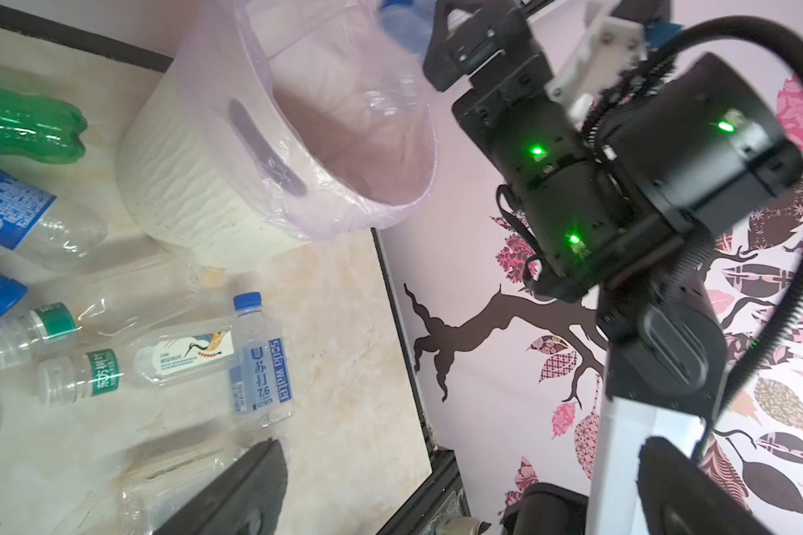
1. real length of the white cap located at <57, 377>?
1.5 inches
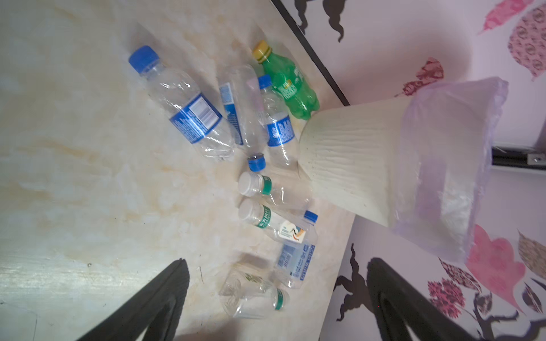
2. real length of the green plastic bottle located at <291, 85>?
6.1 inches
